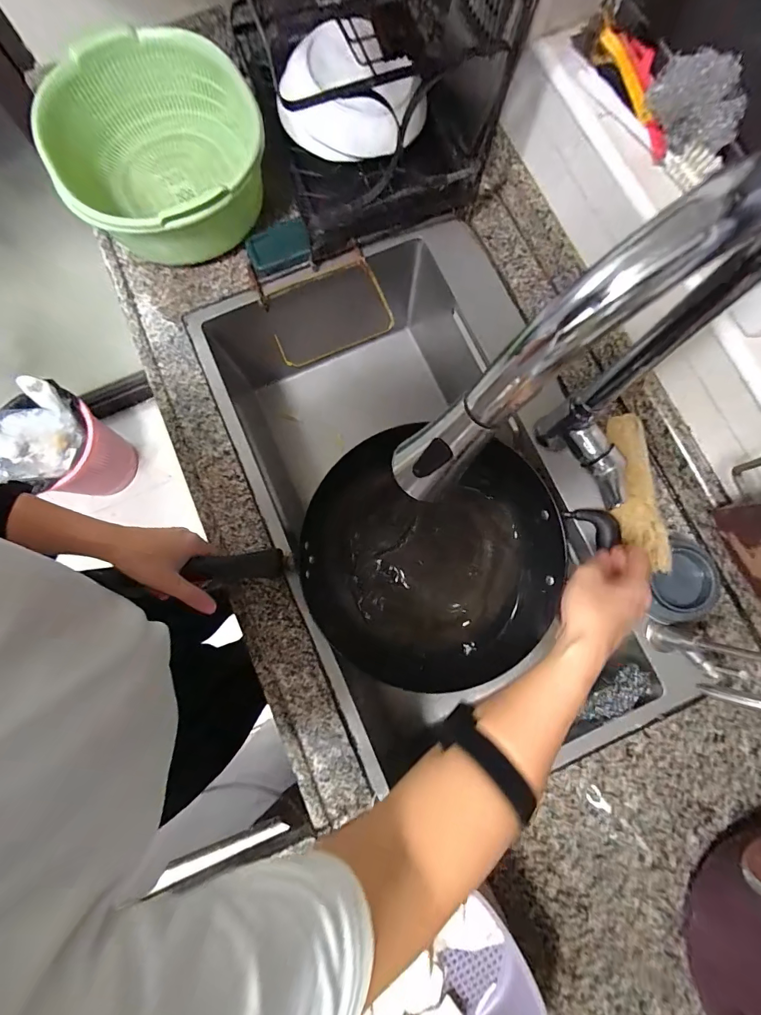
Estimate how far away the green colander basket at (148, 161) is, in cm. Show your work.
Opposite edges: (151, 27), (151, 263)
Actual size ≈ 32.8 cm
Size in the image = 263 - 27 = 236 px
Focal length ≈ 400 px
Depth = focal length × actual size / size in the image = 400 × 32.8 / 236 = 55.6 cm
